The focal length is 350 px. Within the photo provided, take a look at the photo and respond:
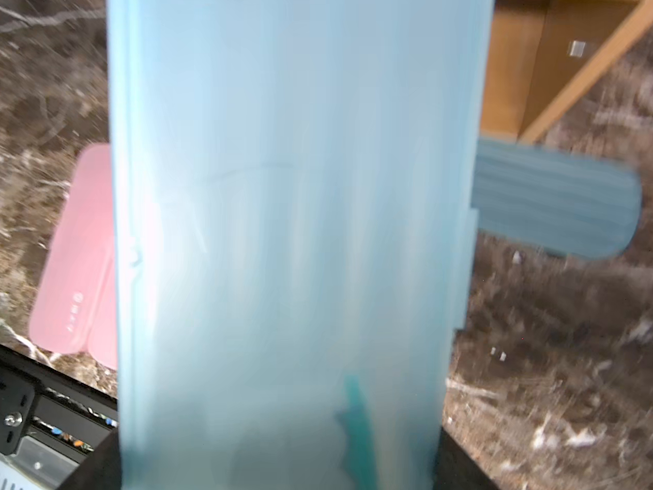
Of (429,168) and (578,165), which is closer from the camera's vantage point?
(429,168)

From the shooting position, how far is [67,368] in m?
0.334

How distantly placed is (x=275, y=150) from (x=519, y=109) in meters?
0.328

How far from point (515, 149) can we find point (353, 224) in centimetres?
29.7

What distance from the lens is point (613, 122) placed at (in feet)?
1.131

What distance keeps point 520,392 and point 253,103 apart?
1.072 ft

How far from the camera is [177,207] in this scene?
61 millimetres

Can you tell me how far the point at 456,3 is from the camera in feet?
0.215

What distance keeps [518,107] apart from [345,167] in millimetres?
321

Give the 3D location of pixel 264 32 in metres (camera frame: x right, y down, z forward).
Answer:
(-0.011, -0.035, 0.060)

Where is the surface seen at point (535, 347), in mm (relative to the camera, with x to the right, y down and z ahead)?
(165, 77, 315)

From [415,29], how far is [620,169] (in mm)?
317

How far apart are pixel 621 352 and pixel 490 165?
0.166m

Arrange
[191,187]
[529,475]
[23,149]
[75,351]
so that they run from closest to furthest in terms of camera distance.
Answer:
[191,187] → [529,475] → [75,351] → [23,149]

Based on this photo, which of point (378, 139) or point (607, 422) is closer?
point (378, 139)

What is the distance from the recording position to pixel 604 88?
1.150ft

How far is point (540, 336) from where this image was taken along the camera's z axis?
31.6cm

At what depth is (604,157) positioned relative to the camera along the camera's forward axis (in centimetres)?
34.0

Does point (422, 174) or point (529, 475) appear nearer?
point (422, 174)

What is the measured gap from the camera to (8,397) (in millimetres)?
323

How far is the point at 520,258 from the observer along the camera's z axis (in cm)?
32.8

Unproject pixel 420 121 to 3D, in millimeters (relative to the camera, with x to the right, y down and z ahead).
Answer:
(17, -21, 67)

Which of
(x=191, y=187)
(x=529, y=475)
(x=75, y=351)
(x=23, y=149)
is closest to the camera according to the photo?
(x=191, y=187)
